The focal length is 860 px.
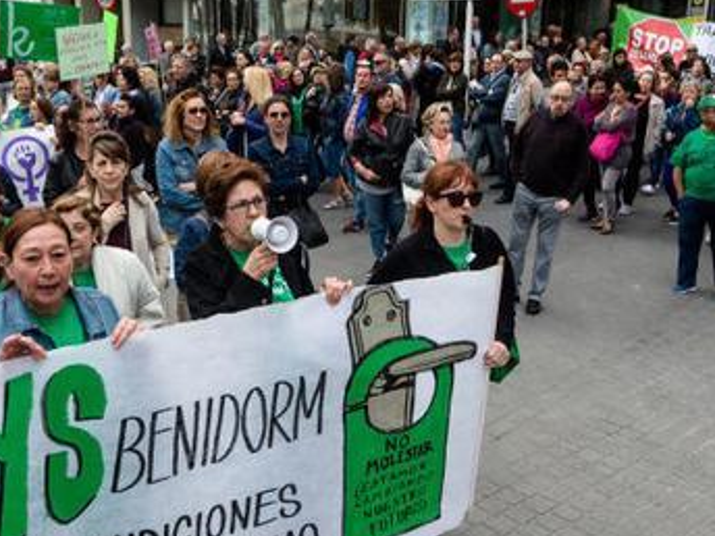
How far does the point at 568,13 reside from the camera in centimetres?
2605

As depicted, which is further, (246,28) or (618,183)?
(246,28)

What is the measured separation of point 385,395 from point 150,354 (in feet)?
3.20

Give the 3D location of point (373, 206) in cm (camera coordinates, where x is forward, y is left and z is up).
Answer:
(854, -13, 59)

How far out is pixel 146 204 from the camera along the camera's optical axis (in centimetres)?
529

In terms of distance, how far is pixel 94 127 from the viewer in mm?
7245

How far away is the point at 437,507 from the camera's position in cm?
352

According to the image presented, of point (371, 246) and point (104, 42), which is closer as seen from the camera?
point (371, 246)

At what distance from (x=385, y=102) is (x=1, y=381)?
6548 mm

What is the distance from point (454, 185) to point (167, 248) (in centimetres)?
237

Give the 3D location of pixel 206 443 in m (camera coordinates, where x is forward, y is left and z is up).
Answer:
(2.79, 0.50, -0.58)

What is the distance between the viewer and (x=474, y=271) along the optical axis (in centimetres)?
350

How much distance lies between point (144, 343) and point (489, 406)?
3.73 m

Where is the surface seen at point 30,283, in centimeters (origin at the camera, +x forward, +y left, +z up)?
(291, 113, -6)

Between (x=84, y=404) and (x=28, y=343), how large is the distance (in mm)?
257

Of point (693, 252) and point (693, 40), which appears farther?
point (693, 40)

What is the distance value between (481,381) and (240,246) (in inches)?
44.9

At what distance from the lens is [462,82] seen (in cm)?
1386

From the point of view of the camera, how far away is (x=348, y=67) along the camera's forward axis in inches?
765

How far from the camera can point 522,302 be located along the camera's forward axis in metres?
8.07

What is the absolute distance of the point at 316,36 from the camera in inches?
919

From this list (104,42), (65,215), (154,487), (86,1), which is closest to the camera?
(154,487)

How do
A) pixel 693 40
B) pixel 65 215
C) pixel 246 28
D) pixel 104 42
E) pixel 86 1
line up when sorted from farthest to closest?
pixel 86 1 → pixel 246 28 → pixel 693 40 → pixel 104 42 → pixel 65 215
